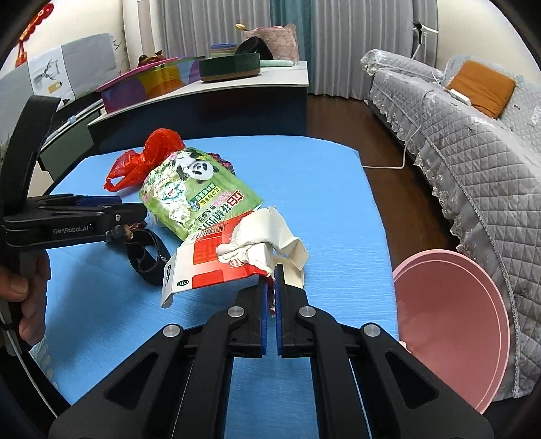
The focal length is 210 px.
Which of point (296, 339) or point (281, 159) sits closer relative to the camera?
point (296, 339)

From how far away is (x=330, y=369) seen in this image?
0.049 meters

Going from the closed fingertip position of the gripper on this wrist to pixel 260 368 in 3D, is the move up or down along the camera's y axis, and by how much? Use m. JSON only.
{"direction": "down", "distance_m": 0.065}

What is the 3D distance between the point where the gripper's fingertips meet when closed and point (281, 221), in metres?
0.037

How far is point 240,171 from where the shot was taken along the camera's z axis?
0.902 ft

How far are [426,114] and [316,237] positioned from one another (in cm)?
84.5

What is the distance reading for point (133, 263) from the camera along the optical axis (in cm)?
15.6

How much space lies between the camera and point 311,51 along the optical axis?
4.781 feet

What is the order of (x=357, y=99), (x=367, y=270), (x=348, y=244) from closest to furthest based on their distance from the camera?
(x=367, y=270)
(x=348, y=244)
(x=357, y=99)

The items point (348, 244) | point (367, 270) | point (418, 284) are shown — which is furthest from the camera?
point (418, 284)

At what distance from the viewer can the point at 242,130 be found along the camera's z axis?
35.4 centimetres

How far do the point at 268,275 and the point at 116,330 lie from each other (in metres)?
0.158

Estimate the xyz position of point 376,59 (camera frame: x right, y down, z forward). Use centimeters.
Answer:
(78.3, -120.5, 103.0)

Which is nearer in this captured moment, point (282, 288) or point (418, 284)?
point (282, 288)

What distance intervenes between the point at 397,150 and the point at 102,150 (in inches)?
52.87

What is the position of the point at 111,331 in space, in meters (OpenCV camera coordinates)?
(-0.146, 0.101, 0.128)

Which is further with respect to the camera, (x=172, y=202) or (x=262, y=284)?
(x=172, y=202)

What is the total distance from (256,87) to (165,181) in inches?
8.79

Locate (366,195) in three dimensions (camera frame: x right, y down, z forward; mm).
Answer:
(116, -32, 231)

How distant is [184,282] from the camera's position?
0.099 metres

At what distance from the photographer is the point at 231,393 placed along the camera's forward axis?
0.104 metres

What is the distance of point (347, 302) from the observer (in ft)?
0.483

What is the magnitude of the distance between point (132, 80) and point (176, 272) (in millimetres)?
480

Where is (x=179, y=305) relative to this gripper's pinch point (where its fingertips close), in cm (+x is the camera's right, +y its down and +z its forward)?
(-7.7, 3.3, 2.2)

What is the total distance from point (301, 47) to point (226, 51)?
50.90 inches

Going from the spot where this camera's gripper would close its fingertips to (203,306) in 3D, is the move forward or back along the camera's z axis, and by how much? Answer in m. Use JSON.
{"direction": "forward", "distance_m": 0.022}

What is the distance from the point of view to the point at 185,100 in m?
0.319
